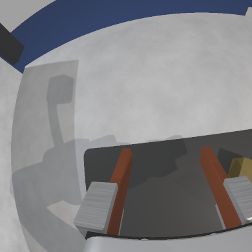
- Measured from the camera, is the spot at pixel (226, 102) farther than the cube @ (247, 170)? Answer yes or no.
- Yes.
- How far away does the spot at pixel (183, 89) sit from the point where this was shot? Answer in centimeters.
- 20.8 cm.
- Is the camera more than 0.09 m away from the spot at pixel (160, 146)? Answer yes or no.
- Yes.
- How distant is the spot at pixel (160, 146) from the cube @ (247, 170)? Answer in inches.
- 4.7 in.
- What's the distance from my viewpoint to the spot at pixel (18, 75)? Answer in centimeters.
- 38.7 cm.
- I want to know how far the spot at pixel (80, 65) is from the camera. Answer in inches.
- 11.1 in.
